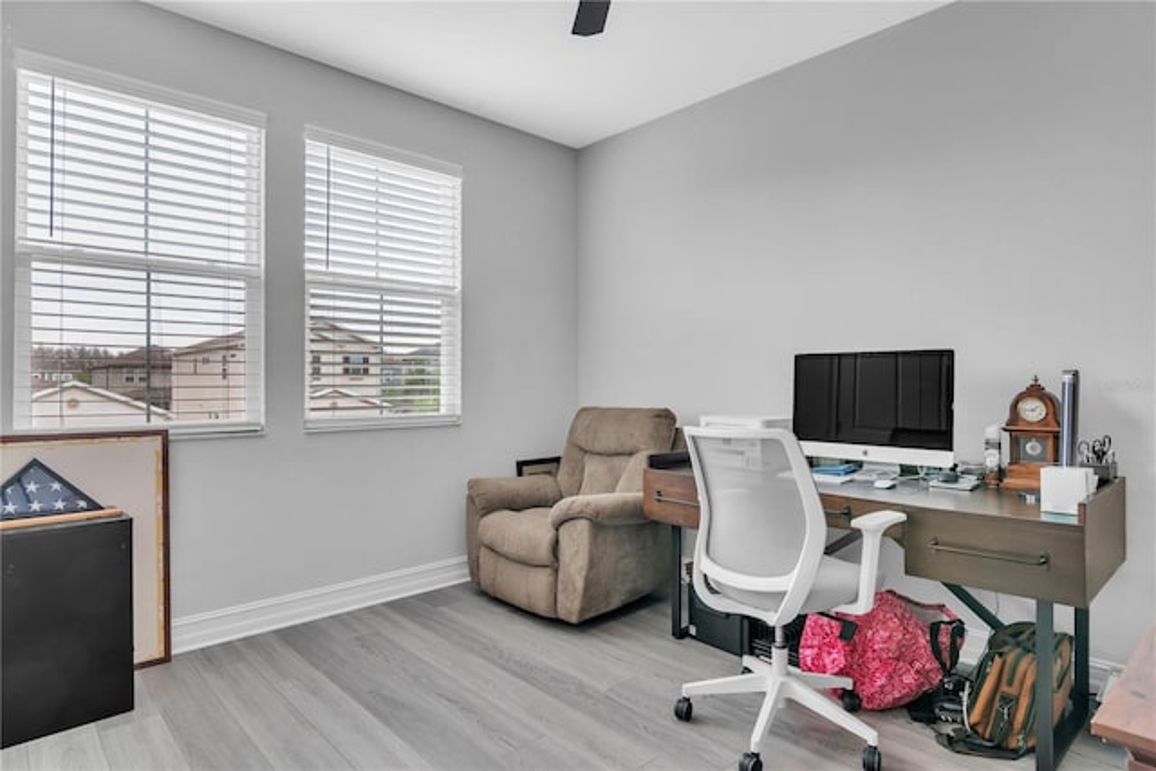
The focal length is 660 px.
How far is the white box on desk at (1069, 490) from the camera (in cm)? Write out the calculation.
Opposite edges: (1039, 489), (1096, 489)
Actual size ≈ 16.5 cm
Size in pixels = 1096 − 1039 = 57 px
Distance = focal length × actual size / size in pixels = 660 × 16.5 / 57 = 191.1 cm
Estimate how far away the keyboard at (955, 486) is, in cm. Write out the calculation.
Opposite edges: (930, 487), (980, 482)
Actual size ≈ 18.1 cm
Size in pixels = √((980 − 930)² + (487 − 482)²) = 50 px
Distance = focal length × actual size / size in pixels = 660 × 18.1 / 50 = 238.9 cm
